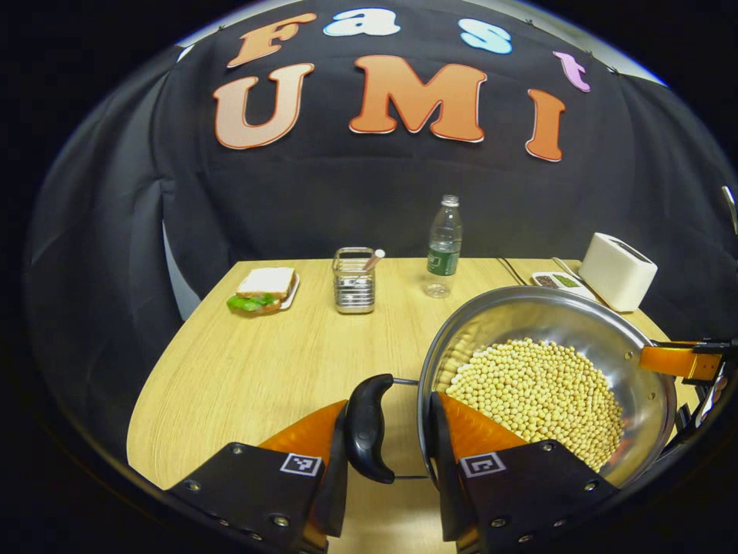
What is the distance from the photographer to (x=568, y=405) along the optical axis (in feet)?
0.47

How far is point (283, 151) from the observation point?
568 mm

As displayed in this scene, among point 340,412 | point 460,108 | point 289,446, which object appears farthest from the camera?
point 460,108

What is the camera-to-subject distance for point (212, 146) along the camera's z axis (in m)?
0.54

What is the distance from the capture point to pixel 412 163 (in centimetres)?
57.4

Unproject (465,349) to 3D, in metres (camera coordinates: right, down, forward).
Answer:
(0.090, 0.078, 0.209)

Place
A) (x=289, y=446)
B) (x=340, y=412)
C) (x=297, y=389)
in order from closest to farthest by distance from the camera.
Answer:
1. (x=289, y=446)
2. (x=340, y=412)
3. (x=297, y=389)

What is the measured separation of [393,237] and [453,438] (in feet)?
2.18

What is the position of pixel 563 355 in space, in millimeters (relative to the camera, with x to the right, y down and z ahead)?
(219, 102, 201)

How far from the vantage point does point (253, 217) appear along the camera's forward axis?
2.280 feet

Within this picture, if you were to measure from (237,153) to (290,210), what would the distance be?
27.5cm

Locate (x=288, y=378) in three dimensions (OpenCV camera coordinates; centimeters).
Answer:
(-11.6, 16.1, 30.8)

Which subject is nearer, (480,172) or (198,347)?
(198,347)

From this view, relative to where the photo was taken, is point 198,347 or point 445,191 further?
point 445,191

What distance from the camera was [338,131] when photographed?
0.53 m

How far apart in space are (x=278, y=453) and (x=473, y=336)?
0.656 ft

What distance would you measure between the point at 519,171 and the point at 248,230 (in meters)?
0.85

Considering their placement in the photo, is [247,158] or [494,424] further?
[247,158]

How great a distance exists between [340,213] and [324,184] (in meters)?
0.11

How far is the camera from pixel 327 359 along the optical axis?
1.130 feet

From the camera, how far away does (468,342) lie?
21.0 centimetres

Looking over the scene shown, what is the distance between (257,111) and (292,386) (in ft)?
2.46

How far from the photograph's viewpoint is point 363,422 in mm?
101
